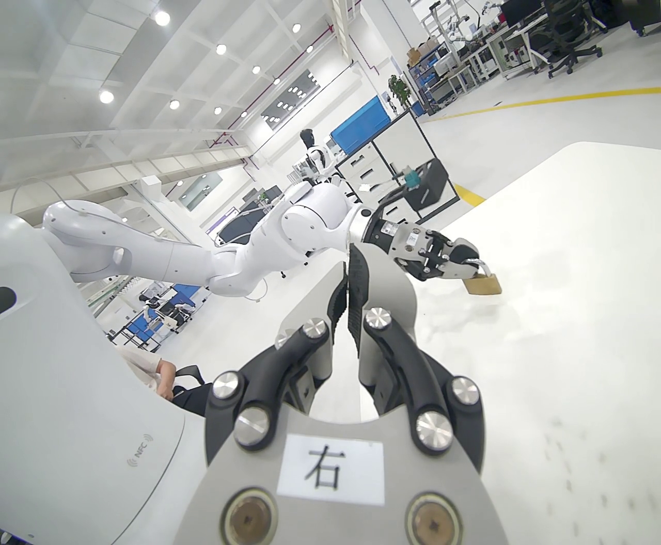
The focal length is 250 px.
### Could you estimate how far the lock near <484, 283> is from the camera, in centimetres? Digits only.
35.1

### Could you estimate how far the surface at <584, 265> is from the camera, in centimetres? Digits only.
29.2

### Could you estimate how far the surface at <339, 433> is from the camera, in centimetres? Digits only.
5.6

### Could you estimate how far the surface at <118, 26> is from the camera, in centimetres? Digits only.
218.2

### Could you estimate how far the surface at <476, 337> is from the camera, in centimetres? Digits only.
32.3

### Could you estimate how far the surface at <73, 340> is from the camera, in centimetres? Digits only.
28.1

